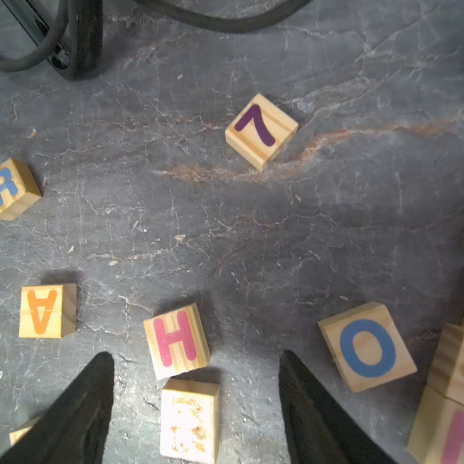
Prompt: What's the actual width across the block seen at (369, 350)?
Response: About 3.1 cm.

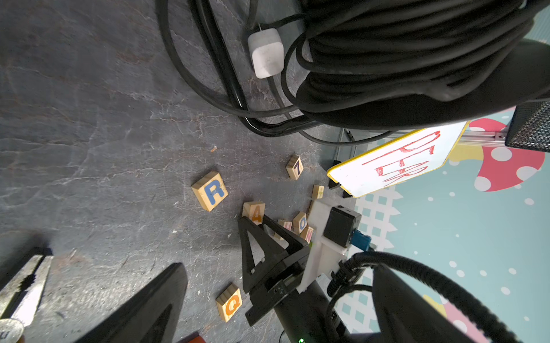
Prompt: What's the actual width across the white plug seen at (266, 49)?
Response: About 3.8 cm.

